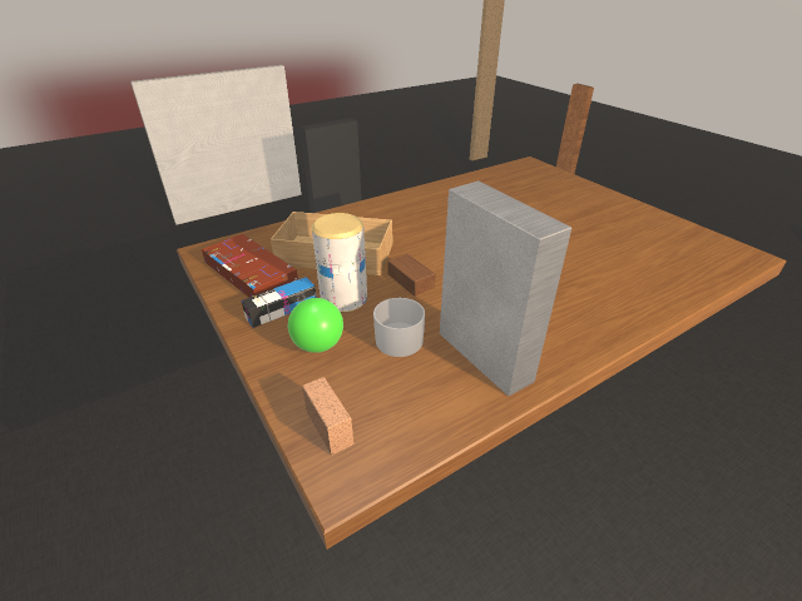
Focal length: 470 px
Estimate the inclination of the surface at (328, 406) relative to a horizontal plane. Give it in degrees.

Approx. 0 degrees.

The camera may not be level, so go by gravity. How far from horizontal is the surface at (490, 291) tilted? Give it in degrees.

Approx. 90 degrees.

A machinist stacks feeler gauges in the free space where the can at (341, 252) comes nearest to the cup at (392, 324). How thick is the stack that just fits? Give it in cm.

Approx. 5.3 cm.

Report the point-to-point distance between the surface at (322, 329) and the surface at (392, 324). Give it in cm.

Approx. 10.8 cm.

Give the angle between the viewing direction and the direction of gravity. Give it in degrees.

Approx. 53 degrees.

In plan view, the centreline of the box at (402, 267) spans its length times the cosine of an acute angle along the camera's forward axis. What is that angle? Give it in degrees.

Approx. 35 degrees.

